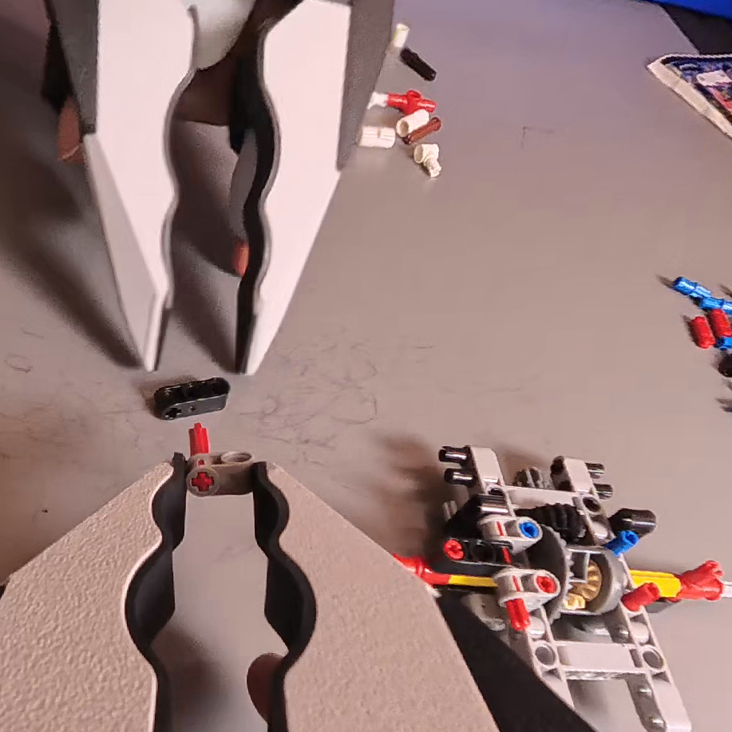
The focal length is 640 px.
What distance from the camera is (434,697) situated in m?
0.074

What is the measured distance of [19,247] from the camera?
0.735 ft

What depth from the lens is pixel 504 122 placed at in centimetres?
39.1

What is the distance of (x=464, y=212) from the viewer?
1.068ft

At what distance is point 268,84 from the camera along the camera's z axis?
0.201 m

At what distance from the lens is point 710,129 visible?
457mm

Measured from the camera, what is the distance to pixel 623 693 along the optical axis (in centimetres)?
18.6

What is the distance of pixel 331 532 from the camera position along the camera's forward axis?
10.6 cm

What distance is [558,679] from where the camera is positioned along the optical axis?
161 mm
